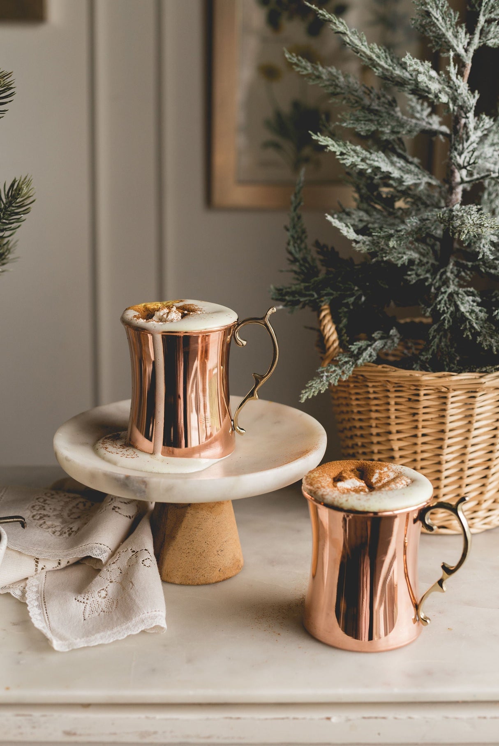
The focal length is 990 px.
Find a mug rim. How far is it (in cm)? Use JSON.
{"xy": [367, 512], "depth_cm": 65.2}
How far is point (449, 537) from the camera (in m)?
0.852
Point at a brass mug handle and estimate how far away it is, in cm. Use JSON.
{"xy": [256, 376], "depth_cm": 78.5}
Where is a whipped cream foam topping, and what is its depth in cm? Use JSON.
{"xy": [367, 486], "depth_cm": 68.9}
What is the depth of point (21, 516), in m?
0.809
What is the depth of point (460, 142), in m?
0.815
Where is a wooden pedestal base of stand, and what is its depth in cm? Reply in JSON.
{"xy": [196, 542], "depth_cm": 76.2}
